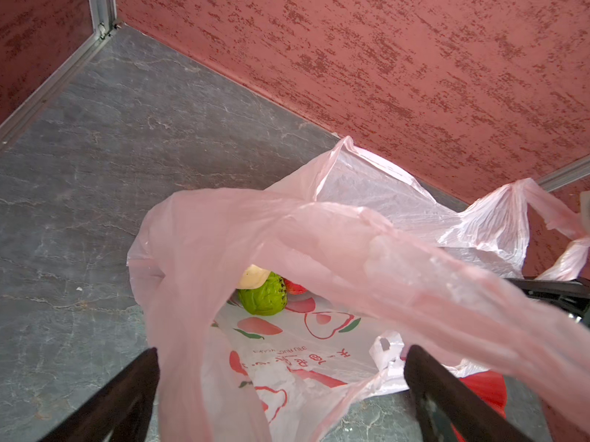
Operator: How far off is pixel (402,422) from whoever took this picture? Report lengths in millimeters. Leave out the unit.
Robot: 425
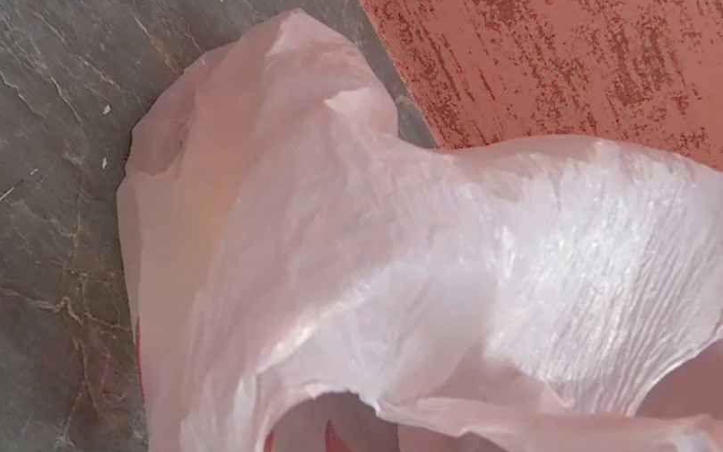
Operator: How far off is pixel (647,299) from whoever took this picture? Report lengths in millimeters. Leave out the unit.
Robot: 192
